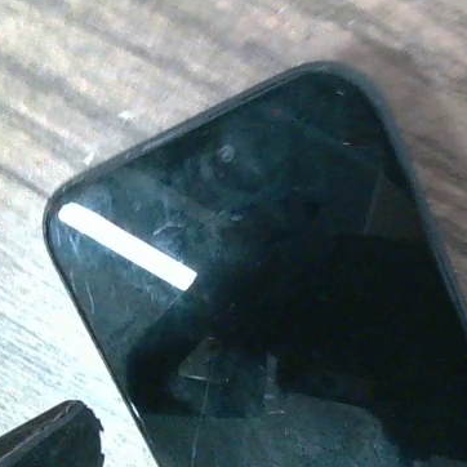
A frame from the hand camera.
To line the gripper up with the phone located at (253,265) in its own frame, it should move 0.01 m to the left and 0.03 m up.
